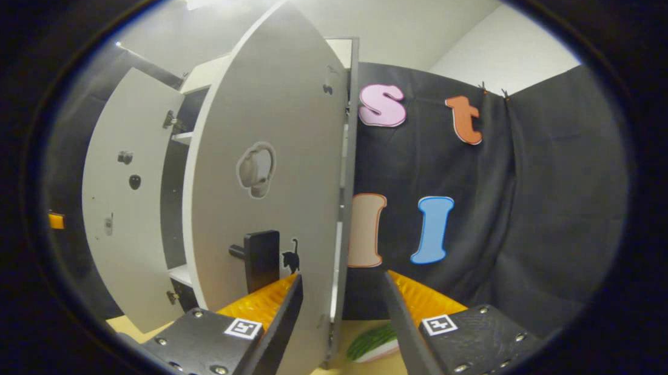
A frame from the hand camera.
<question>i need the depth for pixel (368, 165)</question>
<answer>It's about 26.3 inches away.</answer>
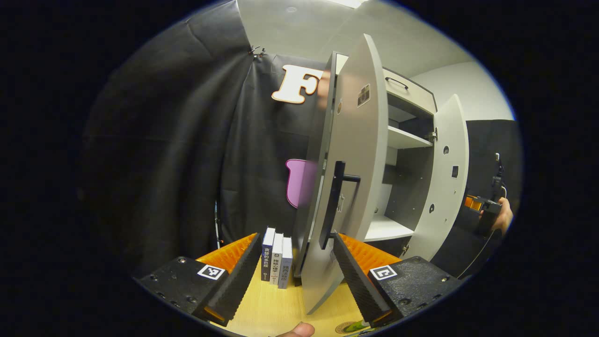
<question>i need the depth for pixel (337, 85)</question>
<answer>It's about 11.7 inches away.</answer>
